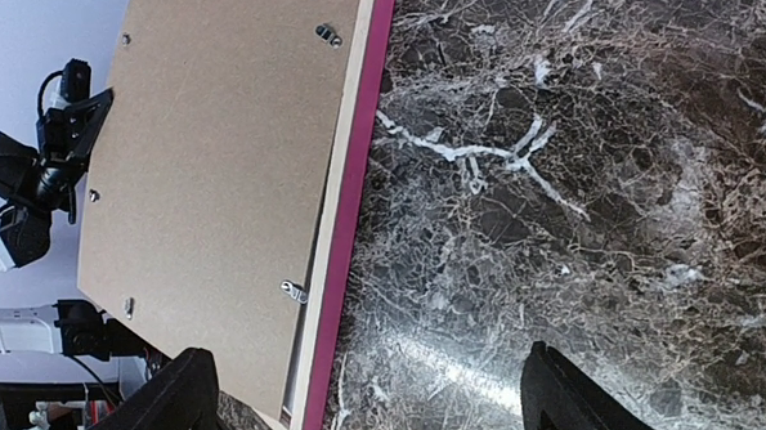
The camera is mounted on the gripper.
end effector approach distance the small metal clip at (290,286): 16 cm
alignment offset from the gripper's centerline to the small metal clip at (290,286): left by 6 cm and down by 12 cm
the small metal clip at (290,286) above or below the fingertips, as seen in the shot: above
